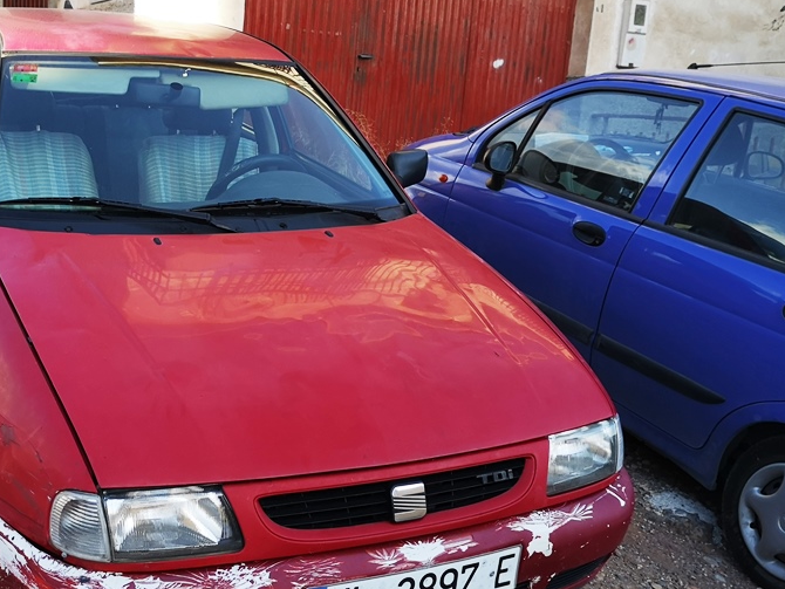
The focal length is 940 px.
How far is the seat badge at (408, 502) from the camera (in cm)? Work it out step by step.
Opposite edges: (408, 483), (408, 522)
Real size ≈ 7.9 cm
Size in the image = 522 − 483 = 39 px
Distance from the camera = focal length × real size / size in the image = 940 × 7.9 / 39 = 190.4 cm
